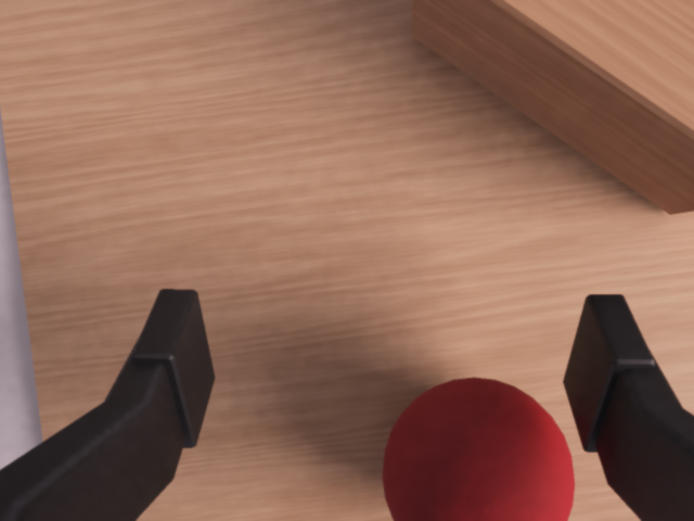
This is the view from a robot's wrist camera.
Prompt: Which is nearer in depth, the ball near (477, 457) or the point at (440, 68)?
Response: the ball near (477, 457)

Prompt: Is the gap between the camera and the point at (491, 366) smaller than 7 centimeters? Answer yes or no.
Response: no

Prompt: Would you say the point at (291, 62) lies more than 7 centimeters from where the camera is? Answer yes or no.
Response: yes

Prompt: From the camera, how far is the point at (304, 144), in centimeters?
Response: 15.7 centimeters

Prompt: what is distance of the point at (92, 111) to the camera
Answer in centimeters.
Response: 16.1 centimeters

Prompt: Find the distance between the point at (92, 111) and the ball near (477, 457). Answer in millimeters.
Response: 122 millimeters

